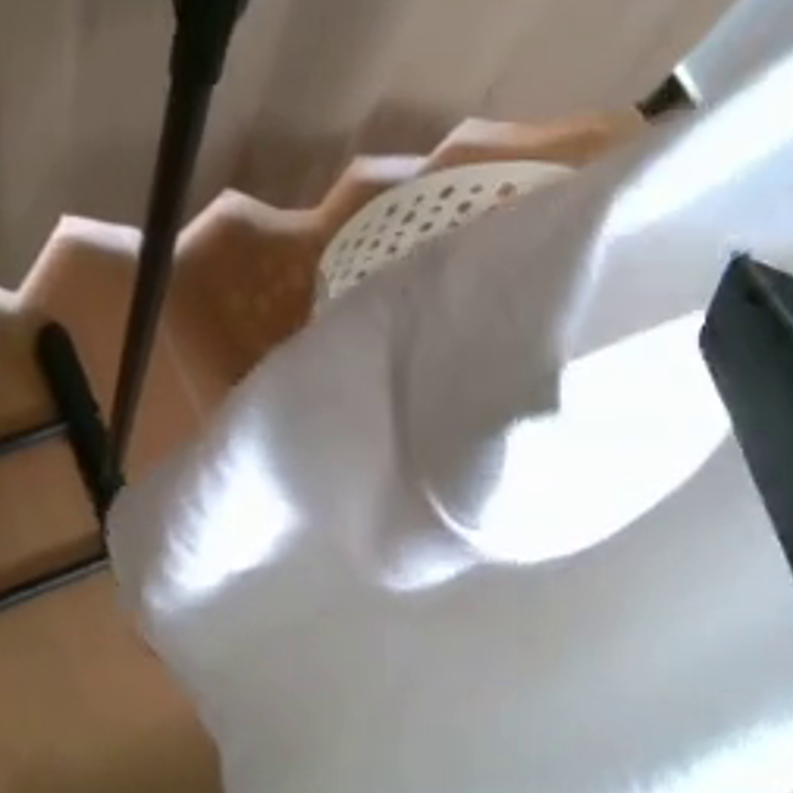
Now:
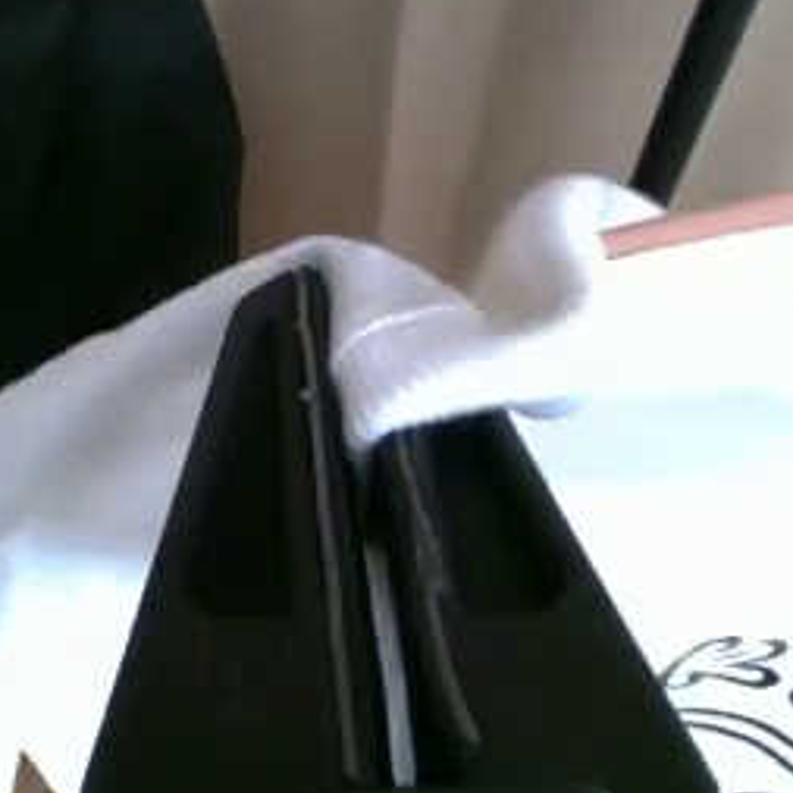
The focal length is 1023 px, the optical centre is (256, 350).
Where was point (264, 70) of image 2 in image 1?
out of view
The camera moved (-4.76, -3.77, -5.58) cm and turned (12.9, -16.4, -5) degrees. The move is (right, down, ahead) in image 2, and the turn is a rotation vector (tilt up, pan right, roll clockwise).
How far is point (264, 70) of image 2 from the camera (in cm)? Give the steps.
In image 1: out of view, so can't triangulate
Depth ≈ 70.5 cm
